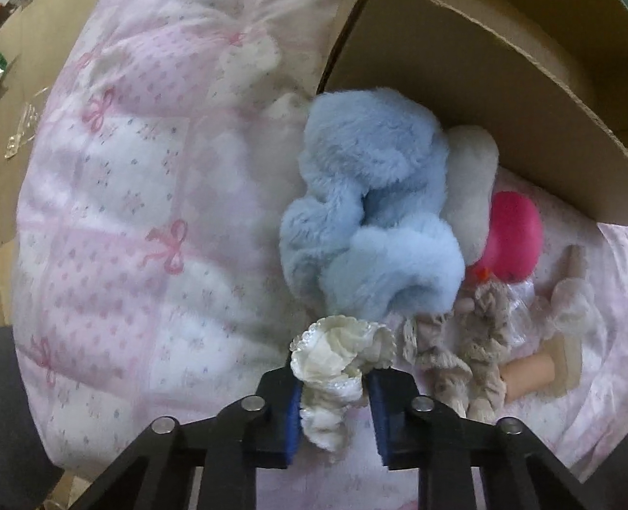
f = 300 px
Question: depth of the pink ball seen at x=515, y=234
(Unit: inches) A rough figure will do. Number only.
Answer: 4

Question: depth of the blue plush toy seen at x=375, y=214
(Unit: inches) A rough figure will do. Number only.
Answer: 4

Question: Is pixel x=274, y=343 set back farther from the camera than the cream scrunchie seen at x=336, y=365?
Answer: yes

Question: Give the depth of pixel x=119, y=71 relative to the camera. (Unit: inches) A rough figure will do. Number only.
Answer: 4

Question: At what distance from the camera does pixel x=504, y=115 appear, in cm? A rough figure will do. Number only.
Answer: 9

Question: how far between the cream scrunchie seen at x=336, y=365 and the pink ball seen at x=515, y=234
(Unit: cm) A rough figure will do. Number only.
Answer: 10

